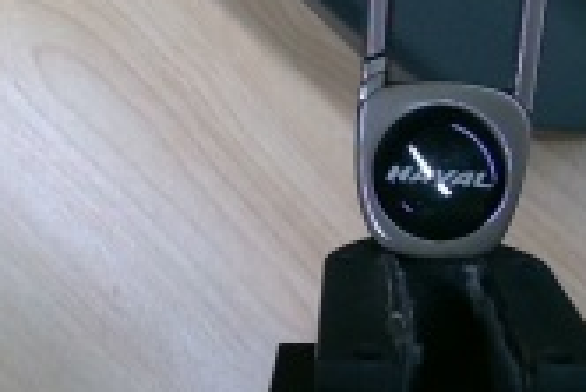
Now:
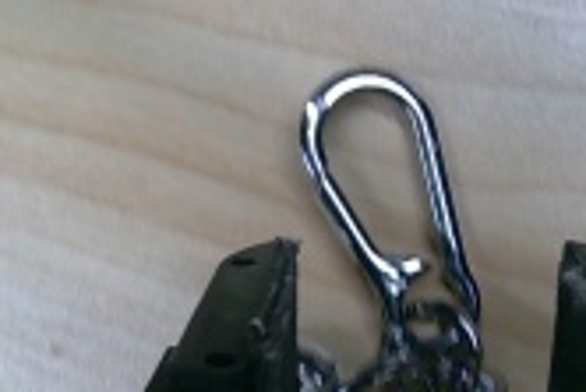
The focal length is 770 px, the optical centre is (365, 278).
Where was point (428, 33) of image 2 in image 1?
out of view
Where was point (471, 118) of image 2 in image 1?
out of view
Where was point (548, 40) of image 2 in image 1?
out of view
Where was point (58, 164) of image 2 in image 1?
out of view
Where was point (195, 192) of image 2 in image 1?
out of view
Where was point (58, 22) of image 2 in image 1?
out of view
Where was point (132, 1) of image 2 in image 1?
out of view
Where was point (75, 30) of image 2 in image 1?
out of view
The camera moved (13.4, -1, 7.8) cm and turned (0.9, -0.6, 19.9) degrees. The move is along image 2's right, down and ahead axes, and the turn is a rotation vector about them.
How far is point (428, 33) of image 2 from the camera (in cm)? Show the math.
In image 1: out of view, so can't triangulate
Depth ≈ 12.3 cm
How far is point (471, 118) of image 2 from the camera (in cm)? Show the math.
In image 1: out of view, so can't triangulate
Depth ≈ 12.4 cm
